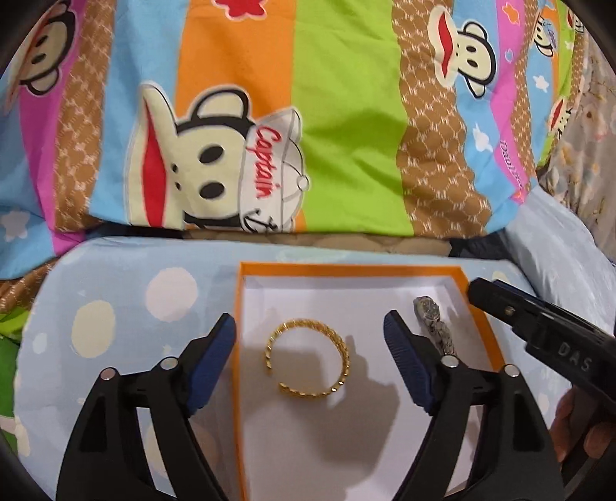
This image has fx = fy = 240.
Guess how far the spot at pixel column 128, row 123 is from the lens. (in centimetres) approximately 17.9 cm
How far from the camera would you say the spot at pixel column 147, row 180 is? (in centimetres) approximately 20.7 cm
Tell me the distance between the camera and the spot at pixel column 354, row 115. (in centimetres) approximately 24.2 cm
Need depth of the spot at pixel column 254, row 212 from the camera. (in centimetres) approximately 24.2 cm
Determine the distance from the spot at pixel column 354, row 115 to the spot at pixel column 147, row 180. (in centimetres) approximately 24.5 cm
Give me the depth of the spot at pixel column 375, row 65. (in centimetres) approximately 22.9 cm
